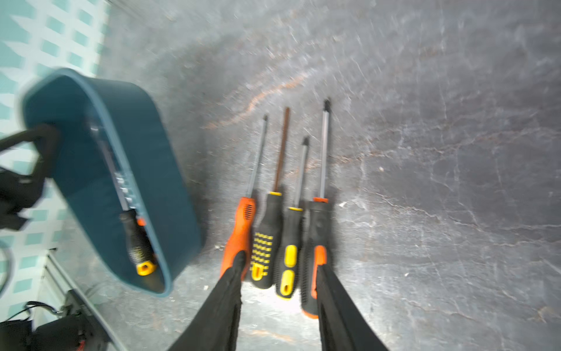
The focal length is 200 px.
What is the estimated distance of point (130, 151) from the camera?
0.606 ft

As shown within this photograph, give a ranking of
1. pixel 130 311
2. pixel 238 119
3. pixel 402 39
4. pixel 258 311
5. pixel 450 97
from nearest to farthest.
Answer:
pixel 450 97, pixel 402 39, pixel 258 311, pixel 238 119, pixel 130 311

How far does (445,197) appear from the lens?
6.24 inches

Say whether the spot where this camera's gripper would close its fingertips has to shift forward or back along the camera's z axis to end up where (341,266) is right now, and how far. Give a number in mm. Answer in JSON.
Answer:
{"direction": "forward", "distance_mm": 95}

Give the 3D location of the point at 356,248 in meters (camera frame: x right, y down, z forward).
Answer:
(0.076, 0.068, 0.185)

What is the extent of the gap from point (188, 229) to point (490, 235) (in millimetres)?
282

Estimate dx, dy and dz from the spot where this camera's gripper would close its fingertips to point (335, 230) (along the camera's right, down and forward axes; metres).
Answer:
(0.059, 0.006, 0.101)

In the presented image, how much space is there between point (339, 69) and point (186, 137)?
9.95 inches

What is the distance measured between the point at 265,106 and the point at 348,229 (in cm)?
17.0

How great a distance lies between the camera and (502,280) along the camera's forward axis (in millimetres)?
138

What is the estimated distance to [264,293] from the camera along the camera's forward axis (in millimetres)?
226

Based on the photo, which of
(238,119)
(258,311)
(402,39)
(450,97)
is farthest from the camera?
(238,119)

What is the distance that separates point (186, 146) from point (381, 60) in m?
0.292

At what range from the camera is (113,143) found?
176mm

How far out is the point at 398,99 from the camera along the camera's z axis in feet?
0.602

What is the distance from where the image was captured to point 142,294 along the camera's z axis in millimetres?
335

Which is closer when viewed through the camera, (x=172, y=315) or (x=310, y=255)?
(x=310, y=255)

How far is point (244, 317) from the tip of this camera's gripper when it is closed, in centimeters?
18.3

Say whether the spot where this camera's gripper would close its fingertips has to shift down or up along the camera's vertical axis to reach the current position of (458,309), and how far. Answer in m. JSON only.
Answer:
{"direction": "down", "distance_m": 0.047}

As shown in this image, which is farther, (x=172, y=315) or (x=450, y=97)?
(x=172, y=315)

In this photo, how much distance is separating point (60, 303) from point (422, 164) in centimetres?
79.8

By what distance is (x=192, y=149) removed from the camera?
0.317 meters

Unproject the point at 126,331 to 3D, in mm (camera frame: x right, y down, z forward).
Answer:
(-265, 264, 345)

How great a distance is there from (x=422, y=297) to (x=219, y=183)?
0.245 metres

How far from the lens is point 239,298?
9.8 cm

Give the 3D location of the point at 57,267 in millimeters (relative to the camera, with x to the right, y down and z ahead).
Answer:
(-586, 243, 524)

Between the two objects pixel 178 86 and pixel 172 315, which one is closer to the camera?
pixel 172 315
